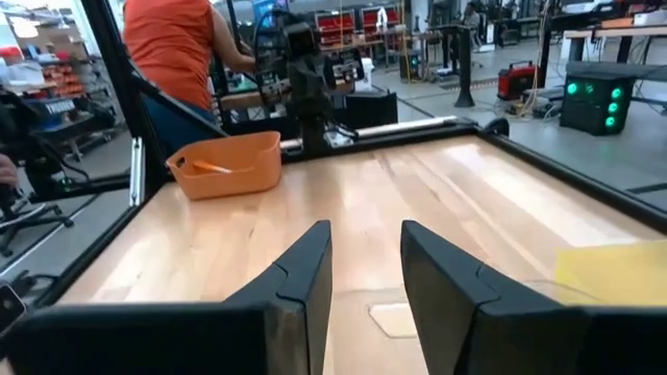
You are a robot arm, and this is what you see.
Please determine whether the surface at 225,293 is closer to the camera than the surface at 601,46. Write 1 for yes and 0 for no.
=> 1
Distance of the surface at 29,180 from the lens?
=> 73.8cm
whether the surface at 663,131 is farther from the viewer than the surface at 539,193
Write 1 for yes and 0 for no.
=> 1
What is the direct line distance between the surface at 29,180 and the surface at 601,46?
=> 434.0cm
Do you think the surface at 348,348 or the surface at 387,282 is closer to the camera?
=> the surface at 348,348
